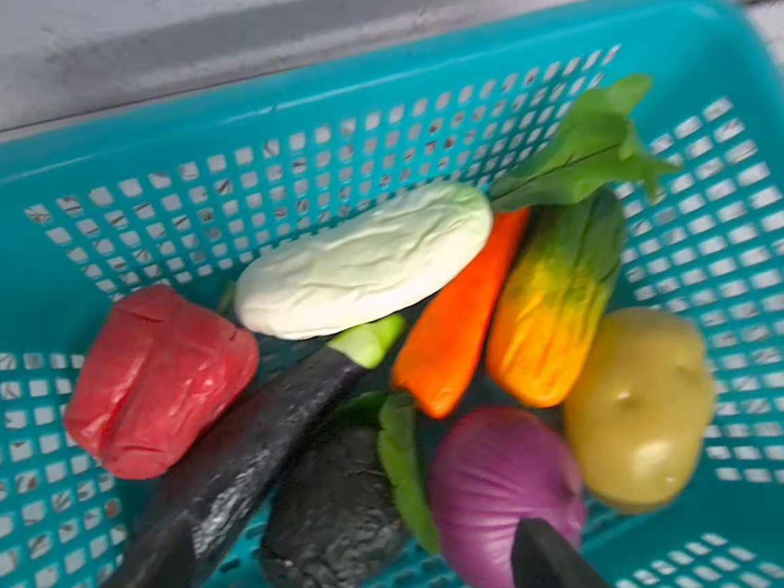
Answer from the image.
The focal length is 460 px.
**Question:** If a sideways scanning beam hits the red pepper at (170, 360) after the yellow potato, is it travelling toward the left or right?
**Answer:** Left.

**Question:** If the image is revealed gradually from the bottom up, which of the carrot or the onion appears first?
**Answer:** The onion.

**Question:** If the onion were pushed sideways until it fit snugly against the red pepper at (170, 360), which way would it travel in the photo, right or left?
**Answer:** Left.

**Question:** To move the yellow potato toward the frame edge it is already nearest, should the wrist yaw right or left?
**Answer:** Left.

